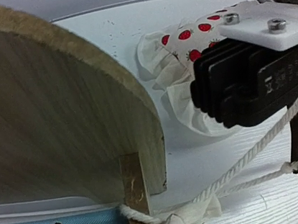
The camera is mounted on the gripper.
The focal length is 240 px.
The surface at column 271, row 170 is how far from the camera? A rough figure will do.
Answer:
approximately 25cm
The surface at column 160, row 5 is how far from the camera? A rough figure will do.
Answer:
approximately 42cm
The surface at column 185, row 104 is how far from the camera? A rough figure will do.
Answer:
approximately 27cm
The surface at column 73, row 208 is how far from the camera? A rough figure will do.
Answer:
approximately 25cm
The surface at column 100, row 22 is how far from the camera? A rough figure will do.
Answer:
approximately 41cm
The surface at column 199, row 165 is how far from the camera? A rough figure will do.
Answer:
approximately 27cm
